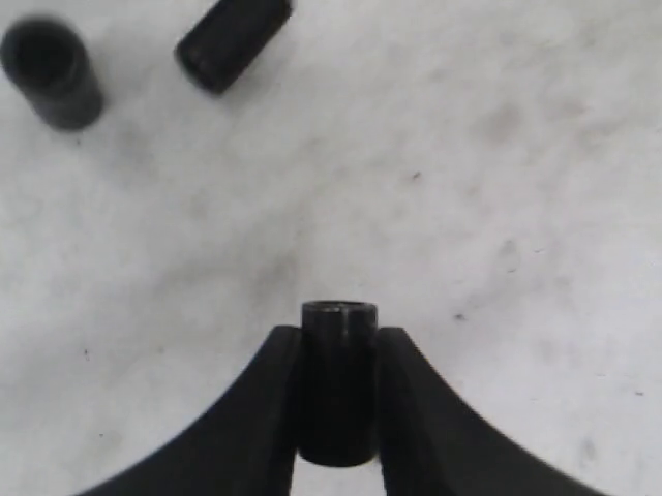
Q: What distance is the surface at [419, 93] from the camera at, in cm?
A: Looks like 18.3 centimeters.
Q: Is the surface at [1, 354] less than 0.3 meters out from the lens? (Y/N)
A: Y
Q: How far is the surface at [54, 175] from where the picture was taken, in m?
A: I'd say 0.149 meters.
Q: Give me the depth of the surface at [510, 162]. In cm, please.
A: 19.7 centimeters or so.
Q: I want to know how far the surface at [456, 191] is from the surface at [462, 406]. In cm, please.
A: Roughly 11.9 centimeters in a straight line.
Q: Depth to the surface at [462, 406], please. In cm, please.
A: The depth is 8.3 centimeters.
